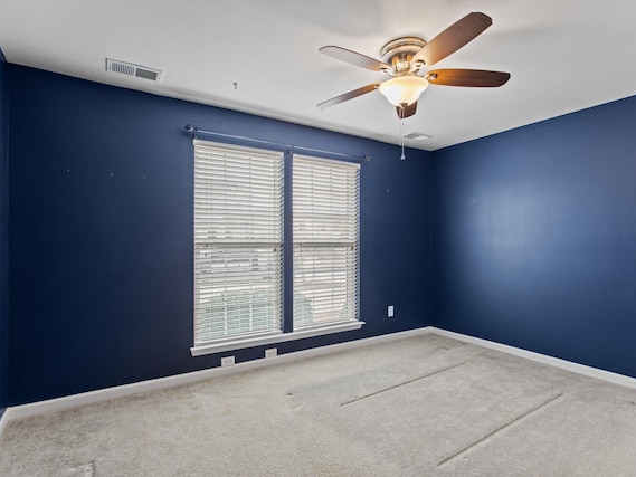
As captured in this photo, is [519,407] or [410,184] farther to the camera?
[410,184]

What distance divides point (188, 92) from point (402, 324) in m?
3.83

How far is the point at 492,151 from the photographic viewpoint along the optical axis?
4.42 metres

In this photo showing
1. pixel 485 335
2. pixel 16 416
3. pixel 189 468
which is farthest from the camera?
pixel 485 335

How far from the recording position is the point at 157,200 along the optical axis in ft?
9.99

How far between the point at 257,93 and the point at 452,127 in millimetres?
2357

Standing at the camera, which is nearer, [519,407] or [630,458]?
[630,458]

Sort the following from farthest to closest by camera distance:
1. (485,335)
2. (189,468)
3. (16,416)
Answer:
1. (485,335)
2. (16,416)
3. (189,468)

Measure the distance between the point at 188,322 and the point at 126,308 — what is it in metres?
0.54

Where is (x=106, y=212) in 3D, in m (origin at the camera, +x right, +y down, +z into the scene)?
(-1.78, -0.22, 2.83)

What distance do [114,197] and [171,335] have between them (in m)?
1.32

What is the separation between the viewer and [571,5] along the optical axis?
198cm

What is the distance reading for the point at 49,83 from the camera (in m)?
2.61

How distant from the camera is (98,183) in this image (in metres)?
2.80

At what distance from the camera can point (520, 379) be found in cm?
338

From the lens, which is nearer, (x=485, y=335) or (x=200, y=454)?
(x=200, y=454)

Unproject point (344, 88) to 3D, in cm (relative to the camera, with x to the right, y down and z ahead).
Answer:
(23, -130, 303)

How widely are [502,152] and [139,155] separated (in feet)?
13.3

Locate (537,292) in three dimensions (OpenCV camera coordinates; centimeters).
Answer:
(244, 60, 397)

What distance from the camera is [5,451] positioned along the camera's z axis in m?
2.06

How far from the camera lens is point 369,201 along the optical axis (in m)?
4.51

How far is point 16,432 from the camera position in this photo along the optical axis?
226 centimetres

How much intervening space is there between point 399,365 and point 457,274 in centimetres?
177
